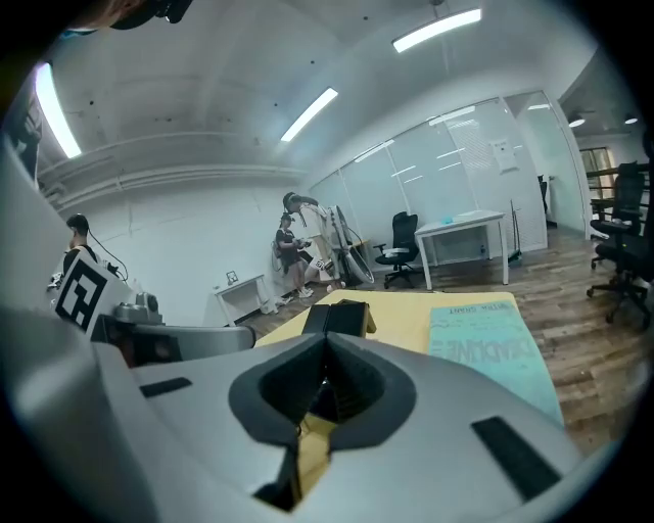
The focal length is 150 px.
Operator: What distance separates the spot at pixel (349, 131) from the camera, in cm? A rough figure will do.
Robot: Roughly 266 centimeters
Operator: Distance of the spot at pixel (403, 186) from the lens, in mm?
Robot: Roughly 2364 millimeters
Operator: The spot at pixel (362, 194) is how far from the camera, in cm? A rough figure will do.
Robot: Roughly 291 centimeters
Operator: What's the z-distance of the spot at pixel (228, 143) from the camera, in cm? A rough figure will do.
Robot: Roughly 213 centimeters
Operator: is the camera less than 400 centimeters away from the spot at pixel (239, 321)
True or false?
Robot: True
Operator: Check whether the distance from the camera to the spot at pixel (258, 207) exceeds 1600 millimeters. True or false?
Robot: True
